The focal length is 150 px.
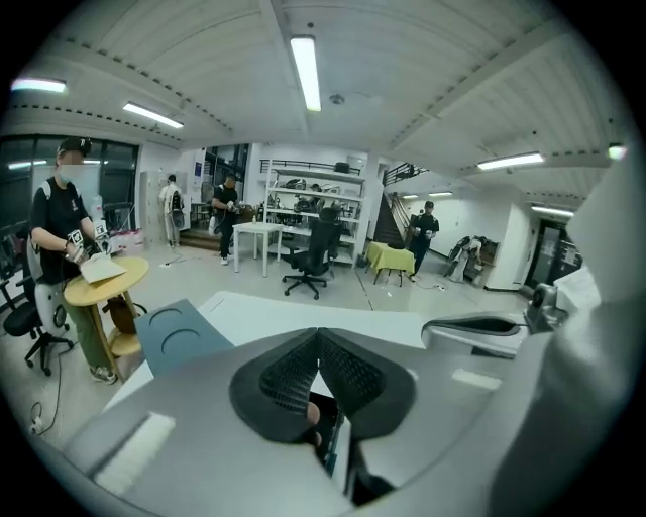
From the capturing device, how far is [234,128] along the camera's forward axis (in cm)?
276.9

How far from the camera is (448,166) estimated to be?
2909 millimetres

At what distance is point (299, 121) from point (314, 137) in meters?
0.530

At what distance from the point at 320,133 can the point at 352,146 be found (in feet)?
2.615

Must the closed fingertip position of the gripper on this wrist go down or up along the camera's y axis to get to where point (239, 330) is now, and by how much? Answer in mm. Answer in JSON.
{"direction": "down", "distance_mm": 149}

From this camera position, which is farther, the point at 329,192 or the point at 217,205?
the point at 329,192

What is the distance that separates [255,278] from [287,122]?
322.7 cm

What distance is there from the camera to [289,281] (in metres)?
2.349

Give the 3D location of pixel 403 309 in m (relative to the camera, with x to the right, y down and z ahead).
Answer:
(1.199, 0.770, 1.930)

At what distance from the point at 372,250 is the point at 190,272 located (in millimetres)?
3249

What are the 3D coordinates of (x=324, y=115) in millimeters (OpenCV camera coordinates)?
(109, -2624, 2254)

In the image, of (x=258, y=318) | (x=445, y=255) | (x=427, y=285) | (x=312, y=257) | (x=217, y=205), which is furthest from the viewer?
(x=445, y=255)

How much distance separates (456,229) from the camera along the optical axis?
4089mm

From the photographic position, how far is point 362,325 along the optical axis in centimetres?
44.4

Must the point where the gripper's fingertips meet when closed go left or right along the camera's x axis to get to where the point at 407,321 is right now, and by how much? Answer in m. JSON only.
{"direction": "right", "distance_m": 0.307}

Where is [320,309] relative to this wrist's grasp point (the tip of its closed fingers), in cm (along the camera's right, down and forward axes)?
(-0.2, 13.2, 39.1)

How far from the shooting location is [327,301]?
6.405 feet

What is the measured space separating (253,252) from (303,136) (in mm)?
2948

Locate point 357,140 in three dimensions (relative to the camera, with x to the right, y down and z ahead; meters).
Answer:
(0.890, -2.611, 2.927)

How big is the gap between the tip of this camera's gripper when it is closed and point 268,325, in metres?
0.353

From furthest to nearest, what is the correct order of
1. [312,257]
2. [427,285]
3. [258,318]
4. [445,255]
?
[445,255]
[427,285]
[312,257]
[258,318]

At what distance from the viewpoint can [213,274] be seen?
7.116 ft

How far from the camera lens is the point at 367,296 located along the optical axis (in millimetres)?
2191

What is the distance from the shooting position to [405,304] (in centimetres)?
206.1

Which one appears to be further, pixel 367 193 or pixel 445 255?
pixel 445 255

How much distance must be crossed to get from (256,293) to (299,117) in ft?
9.883

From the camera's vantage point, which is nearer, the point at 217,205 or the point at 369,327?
the point at 369,327
